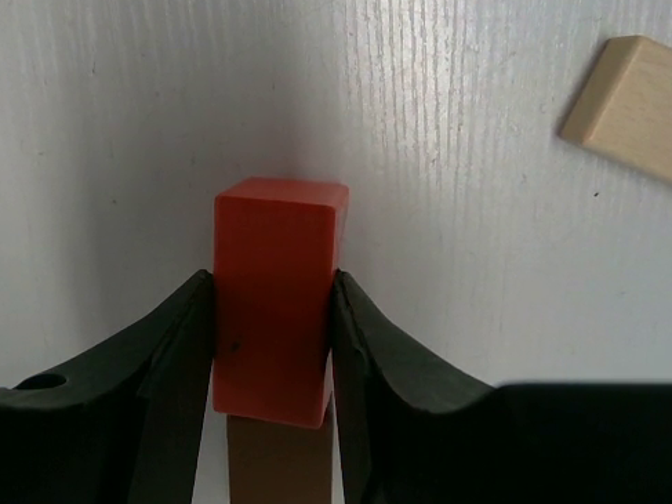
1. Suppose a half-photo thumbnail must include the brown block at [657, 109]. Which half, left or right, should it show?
right
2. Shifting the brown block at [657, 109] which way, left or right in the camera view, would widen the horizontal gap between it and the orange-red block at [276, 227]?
right
